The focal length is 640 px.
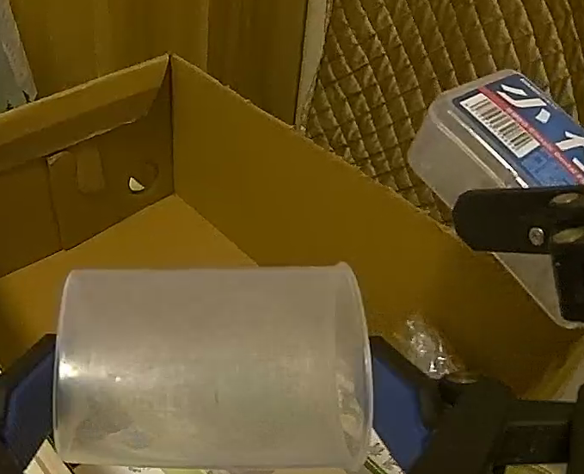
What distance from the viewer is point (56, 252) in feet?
1.499

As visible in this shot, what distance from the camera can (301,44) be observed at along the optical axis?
98.4cm

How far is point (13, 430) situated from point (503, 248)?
13.4 centimetres

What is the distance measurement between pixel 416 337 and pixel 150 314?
0.231m

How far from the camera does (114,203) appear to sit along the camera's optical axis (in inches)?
18.61

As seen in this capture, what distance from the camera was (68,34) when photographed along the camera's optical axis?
0.656m

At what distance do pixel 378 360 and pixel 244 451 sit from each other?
0.112 ft

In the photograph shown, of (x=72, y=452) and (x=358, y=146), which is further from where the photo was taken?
(x=358, y=146)

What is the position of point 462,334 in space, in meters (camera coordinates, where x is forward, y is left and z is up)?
(0.339, -0.093, -0.053)

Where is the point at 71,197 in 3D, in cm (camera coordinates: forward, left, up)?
(43.9, 15.7, 2.7)

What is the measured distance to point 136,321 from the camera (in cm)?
13.8

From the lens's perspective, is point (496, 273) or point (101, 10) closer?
point (496, 273)

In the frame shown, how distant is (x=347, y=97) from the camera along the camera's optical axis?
86.2cm

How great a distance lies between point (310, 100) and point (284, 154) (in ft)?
1.736

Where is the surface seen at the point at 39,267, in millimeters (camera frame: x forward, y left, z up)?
(446, 184, -24)

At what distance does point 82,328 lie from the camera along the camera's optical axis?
0.136 metres

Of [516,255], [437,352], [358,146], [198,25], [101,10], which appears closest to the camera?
[516,255]

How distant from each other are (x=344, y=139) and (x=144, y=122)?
1.576ft

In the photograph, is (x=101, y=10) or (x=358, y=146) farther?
(x=358, y=146)

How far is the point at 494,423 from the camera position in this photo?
0.088 metres

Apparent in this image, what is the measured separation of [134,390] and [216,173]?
339 millimetres

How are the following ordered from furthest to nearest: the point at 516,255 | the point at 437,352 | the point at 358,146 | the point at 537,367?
1. the point at 358,146
2. the point at 437,352
3. the point at 537,367
4. the point at 516,255

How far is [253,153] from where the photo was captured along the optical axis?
1.366 ft
